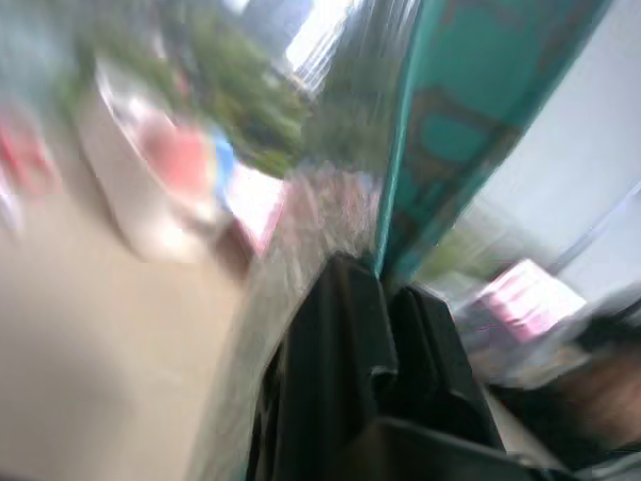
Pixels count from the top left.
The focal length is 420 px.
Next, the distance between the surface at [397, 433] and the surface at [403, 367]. ~2.4 centimeters
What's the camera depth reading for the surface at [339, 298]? ~7.0 centimeters
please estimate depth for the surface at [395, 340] ~7.4 centimeters
